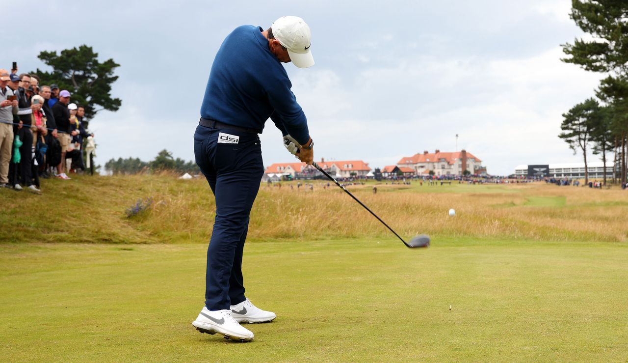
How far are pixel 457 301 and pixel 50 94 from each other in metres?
14.1

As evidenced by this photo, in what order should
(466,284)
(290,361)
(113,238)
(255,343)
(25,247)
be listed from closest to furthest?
(290,361), (255,343), (466,284), (25,247), (113,238)

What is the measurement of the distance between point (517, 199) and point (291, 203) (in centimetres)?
2881

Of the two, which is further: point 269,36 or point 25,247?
point 25,247

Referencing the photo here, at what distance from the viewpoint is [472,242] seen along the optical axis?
12422 millimetres

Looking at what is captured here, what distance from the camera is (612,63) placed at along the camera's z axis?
29.0m

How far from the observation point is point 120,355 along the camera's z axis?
107 inches

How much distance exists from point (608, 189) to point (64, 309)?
65.4 metres

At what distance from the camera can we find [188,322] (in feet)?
12.2

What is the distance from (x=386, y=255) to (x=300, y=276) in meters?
2.69

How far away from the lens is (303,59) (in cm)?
350

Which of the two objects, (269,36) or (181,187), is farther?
(181,187)

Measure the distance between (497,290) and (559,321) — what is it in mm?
1218

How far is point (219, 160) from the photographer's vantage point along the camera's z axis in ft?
11.5

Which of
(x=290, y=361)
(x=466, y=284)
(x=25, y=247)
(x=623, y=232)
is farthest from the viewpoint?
(x=623, y=232)

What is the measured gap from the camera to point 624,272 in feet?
18.1

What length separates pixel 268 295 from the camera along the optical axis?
480 cm

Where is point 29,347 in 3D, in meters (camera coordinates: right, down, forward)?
(-1.45, 0.84, 3.00)

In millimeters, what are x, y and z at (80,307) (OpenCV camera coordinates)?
(-1757, 948, 4430)

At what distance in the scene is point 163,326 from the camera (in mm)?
3479

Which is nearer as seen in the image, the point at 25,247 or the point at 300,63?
the point at 300,63

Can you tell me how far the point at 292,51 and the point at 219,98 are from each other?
1.70 feet

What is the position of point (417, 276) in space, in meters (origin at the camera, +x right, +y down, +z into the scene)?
(0.97, 0.89, 5.51)
